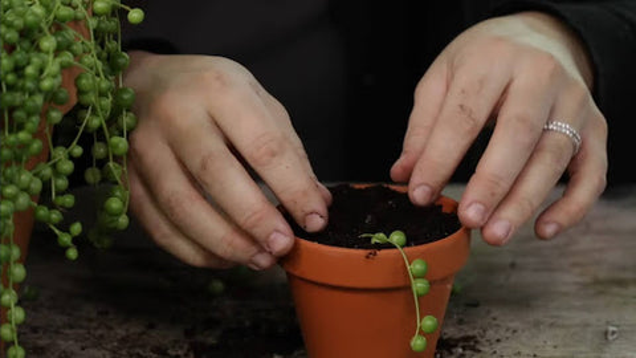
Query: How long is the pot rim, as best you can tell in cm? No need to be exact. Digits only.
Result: 9
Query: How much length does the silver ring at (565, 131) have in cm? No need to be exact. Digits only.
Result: 2
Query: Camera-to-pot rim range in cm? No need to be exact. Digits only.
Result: 69
